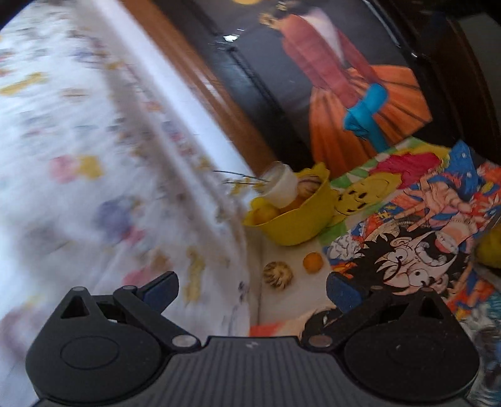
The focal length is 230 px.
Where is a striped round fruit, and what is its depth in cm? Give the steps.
Location: (278, 275)
Opposite edges: (266, 263), (288, 285)
Apparent size = √((288 - 266)² + (285 - 263)²) = 31 px
Real size ≈ 5.3 cm
Depth = focal length · real size / apparent size = 230 · 5.3 / 31 = 39.3 cm
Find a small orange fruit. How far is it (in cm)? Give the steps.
Location: (313, 262)
Opposite edges: (302, 266), (323, 259)
Apparent size = √((323 - 302)² + (266 - 259)²) = 22 px
Real size ≈ 3.6 cm
Depth = focal length · real size / apparent size = 230 · 3.6 / 22 = 37.6 cm
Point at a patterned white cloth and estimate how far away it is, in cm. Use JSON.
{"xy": [94, 141], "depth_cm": 18.9}
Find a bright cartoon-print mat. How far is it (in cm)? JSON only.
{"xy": [423, 238], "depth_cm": 26.3}
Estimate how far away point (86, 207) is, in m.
0.154
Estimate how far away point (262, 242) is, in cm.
55.0
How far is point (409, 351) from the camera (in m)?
0.045
